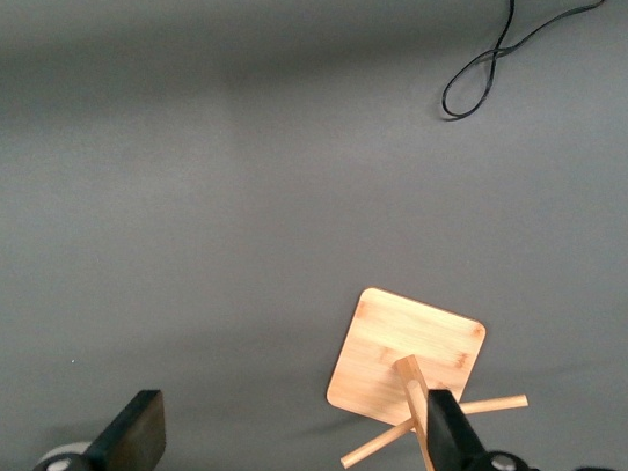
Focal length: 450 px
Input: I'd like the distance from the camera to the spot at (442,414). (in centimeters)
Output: approximately 13.0 cm
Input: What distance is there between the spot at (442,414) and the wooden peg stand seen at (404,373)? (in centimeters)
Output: approximately 40.7 cm
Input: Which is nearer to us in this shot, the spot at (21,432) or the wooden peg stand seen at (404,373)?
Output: the wooden peg stand seen at (404,373)
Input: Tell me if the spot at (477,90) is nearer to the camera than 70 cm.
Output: yes
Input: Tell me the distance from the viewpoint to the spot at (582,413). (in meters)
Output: approximately 0.559 m
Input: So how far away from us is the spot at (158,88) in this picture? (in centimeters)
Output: approximately 54.8 cm
